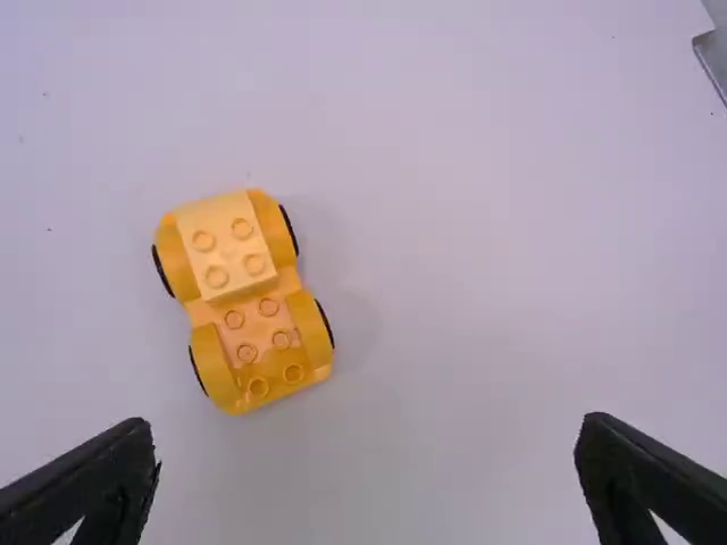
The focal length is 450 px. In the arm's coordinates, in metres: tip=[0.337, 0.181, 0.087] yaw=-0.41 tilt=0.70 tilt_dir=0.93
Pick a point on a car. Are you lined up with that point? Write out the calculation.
Car: pixel (225, 249)
Where the gripper would land if lowered vertically: (319, 406)
Offset right in the image ≈ -0.043 m
Offset up in the image ≈ 0.065 m
Image right, in the arm's axes = (cos(yaw), sin(yaw)) = (cos(-0.41), sin(-0.41)) = (0.917, -0.399)
Image up, in the arm's axes = (-sin(yaw), cos(yaw)) = (0.399, 0.917)
Move = offset right · image right + offset up · image up = -0.043 · (0.917, -0.399) + 0.065 · (0.399, 0.917) = (-0.013, 0.077) m
Goal = tip + move = (0.337, 0.181) + (-0.013, 0.077) = (0.324, 0.258) m
Distance to move = √((-0.013)² + 0.077²) = 0.078 m
Lined up (within 0.02 m)? 0.078 ≥ 0.02, so no
